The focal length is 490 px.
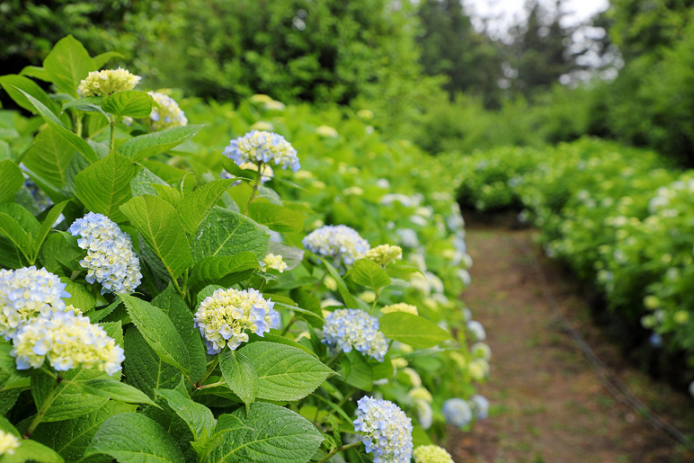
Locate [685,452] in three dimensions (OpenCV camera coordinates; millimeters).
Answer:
(2482, 1622, 3627)

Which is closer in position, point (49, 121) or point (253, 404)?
point (253, 404)

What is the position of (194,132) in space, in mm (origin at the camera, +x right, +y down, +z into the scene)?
(-288, -187, 935)

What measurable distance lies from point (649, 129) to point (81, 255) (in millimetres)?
13019

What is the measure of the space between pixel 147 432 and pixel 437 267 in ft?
7.68

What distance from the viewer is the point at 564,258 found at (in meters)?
7.06

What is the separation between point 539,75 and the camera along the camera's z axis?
123 ft

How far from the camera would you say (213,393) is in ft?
2.37

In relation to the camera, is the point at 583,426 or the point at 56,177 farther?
the point at 583,426

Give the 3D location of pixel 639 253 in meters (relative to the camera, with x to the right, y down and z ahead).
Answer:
(2.79, 0.21, 4.71)

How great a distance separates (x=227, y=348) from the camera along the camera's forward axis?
70 cm

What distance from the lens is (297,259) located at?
1033 millimetres

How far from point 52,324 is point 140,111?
1.66ft

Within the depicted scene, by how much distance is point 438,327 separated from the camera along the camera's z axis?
1.00 m

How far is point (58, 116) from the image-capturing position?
99cm

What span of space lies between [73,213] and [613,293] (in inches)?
205

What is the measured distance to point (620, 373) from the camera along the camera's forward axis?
4.81m

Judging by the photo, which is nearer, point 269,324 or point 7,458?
point 7,458

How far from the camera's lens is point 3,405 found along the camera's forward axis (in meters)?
0.62

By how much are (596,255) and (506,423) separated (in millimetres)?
2748

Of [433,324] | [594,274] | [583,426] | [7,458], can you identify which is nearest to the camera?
[7,458]

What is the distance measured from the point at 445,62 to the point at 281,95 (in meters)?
18.3

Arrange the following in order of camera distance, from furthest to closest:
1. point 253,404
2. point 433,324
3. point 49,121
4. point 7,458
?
point 433,324, point 49,121, point 253,404, point 7,458
